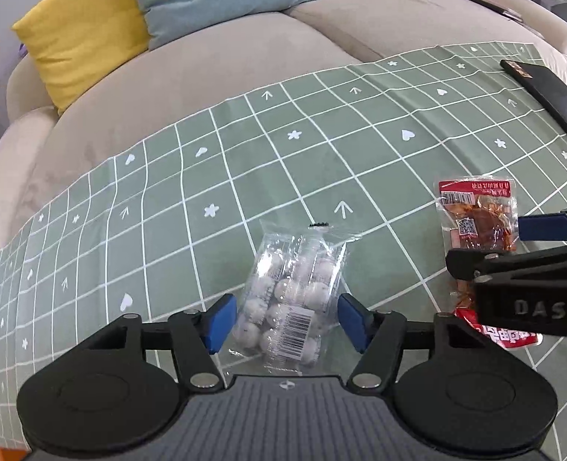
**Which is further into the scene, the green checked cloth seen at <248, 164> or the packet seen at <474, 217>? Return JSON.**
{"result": "green checked cloth"}

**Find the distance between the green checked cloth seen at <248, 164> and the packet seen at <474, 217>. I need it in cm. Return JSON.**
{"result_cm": 19.3}

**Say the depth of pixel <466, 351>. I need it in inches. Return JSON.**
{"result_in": 2.4}

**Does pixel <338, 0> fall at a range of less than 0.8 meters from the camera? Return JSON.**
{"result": true}

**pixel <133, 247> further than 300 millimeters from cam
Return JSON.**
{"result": false}

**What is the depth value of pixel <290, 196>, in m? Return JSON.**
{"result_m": 0.216}

